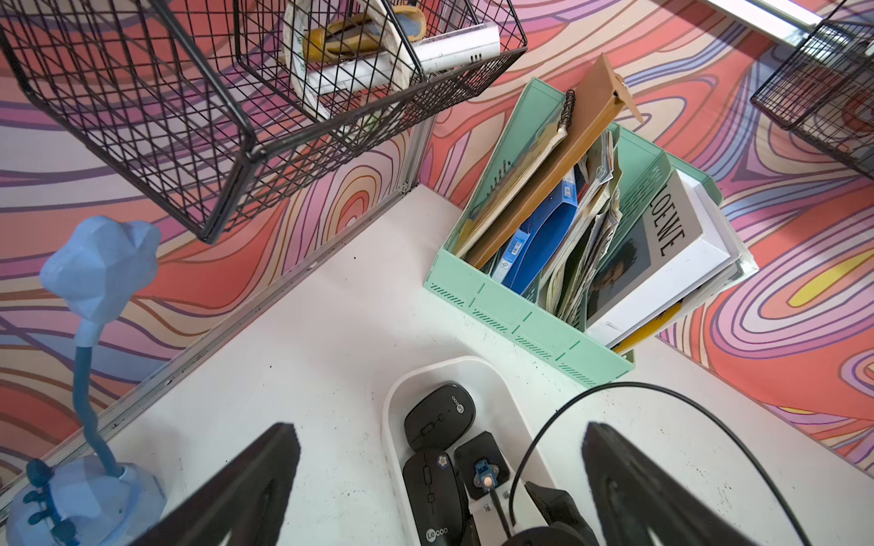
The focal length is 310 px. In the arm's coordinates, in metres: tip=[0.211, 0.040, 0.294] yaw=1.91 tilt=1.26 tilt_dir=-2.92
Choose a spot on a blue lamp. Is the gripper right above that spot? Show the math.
Blue lamp: pixel (94, 264)
Spot straight below the gripper: (336, 538)
Offset right in the image ≈ -0.152 m
Offset up in the image ≈ 0.071 m
Image right, in the arm's axes = (cos(yaw), sin(yaw)) = (cos(1.91), sin(1.91)) = (-0.333, 0.943)
Image up, in the arm's axes = (-sin(yaw), cos(yaw)) = (-0.943, -0.333)
Move = offset right · image right + offset up · image up = -0.152 · (-0.333, 0.943) + 0.071 · (-0.943, -0.333) = (-0.016, -0.167) m
Goal = tip + move = (0.211, 0.040) + (-0.016, -0.167) = (0.195, -0.127) m
Distance to move = √((-0.016)² + (-0.167)²) = 0.168 m
Lined up (within 0.02 m)? 0.168 ≥ 0.02, so no
